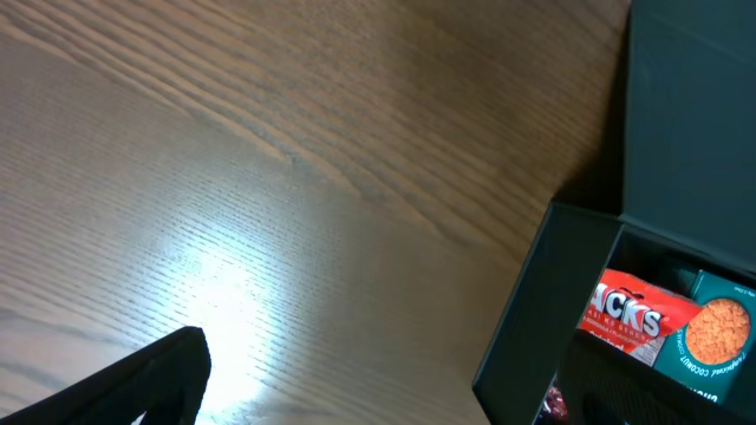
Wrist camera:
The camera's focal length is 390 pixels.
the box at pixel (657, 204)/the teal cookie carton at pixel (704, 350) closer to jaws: The box
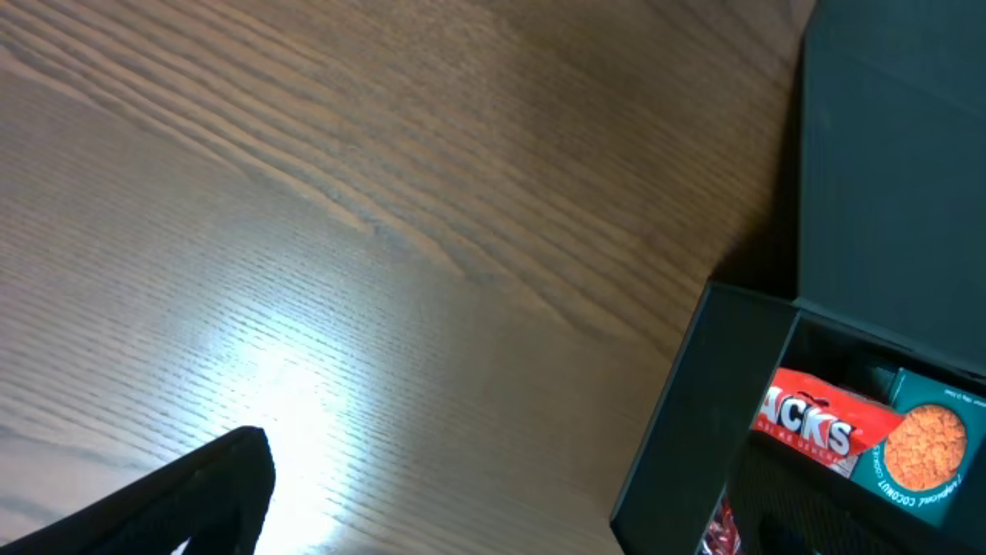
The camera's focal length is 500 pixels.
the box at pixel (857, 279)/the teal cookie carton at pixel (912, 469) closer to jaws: The box
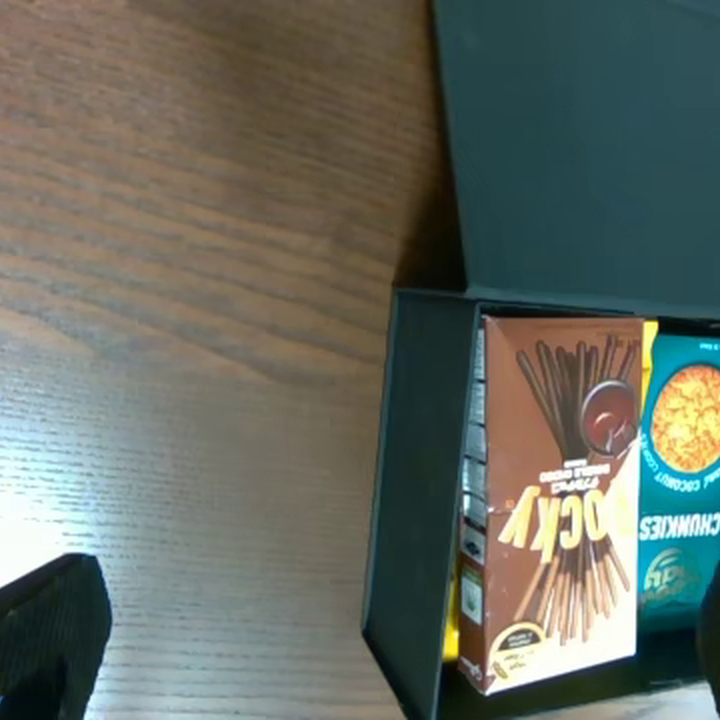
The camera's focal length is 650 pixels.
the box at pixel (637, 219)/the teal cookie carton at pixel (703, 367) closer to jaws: The box
